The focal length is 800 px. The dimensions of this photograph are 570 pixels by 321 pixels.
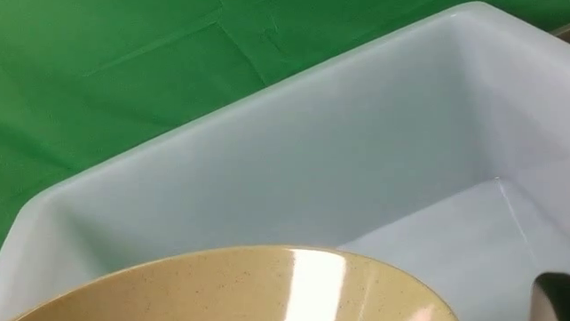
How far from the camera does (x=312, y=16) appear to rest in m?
0.673

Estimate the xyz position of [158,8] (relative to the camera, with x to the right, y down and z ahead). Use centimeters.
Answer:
(-10.5, -12.7, 66.5)

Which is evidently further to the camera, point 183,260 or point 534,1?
point 534,1

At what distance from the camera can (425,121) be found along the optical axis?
65.8cm

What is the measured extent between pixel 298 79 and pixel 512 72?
0.180 meters

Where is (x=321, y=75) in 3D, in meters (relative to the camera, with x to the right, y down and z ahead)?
(0.030, -0.069, 0.644)

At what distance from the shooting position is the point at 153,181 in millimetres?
668

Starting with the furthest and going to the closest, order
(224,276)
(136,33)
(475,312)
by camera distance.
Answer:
(136,33), (475,312), (224,276)

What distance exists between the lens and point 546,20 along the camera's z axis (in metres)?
0.683

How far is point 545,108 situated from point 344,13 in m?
0.222

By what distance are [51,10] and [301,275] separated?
0.375 m

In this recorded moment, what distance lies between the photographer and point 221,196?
67.4 cm

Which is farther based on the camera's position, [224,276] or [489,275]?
[489,275]

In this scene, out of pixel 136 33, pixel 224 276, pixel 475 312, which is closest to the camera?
pixel 224 276

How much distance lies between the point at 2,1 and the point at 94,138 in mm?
136

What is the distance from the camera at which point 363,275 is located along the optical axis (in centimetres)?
37.8

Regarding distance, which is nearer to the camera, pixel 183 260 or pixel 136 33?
pixel 183 260

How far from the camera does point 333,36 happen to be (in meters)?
0.680

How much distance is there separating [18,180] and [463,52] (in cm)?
39.7

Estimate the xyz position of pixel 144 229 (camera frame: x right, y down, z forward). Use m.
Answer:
(-0.119, 0.058, 0.682)

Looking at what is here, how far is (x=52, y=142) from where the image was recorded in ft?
2.297

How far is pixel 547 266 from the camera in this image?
55.5 cm

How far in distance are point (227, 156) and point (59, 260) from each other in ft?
0.505
